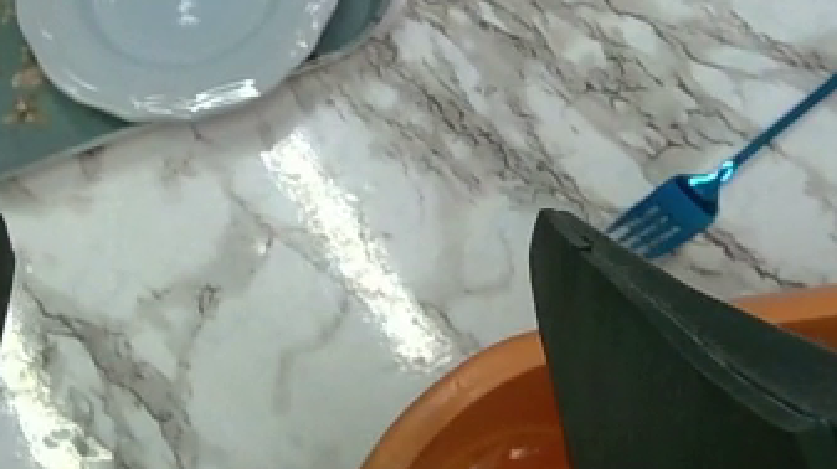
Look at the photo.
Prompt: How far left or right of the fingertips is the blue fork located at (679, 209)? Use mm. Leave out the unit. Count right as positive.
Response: +158

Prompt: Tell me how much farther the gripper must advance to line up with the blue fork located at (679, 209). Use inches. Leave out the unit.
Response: 5.6

